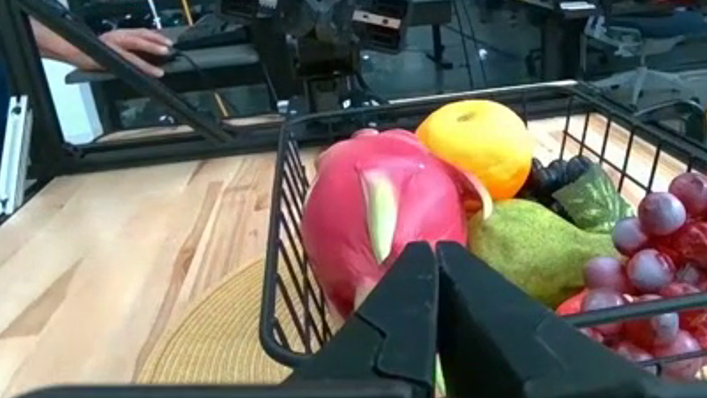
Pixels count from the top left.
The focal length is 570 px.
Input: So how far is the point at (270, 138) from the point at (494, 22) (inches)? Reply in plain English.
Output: The vector from the point at (270, 138) to the point at (494, 22) has a length of 133.5 inches.
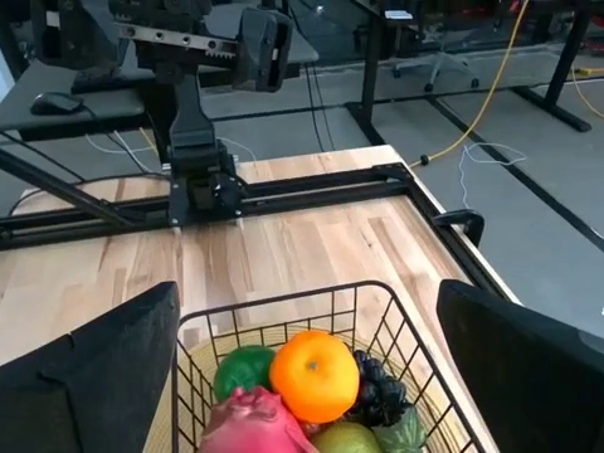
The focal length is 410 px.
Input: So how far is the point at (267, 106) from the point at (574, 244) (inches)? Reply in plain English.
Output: The vector from the point at (267, 106) to the point at (574, 244) has a length of 89.9 inches.
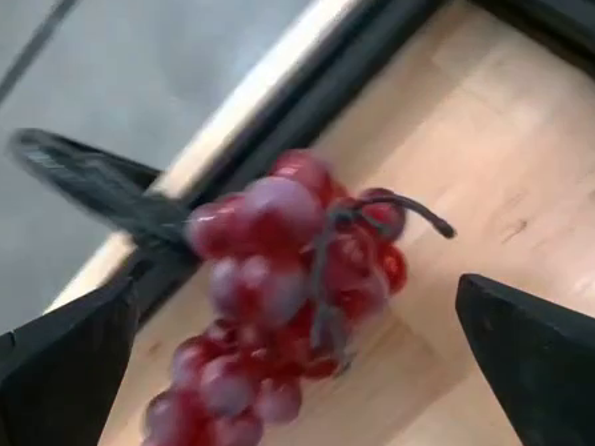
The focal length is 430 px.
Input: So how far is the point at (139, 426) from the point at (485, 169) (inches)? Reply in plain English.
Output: The vector from the point at (139, 426) to the point at (485, 169) has a length of 7.1 inches.
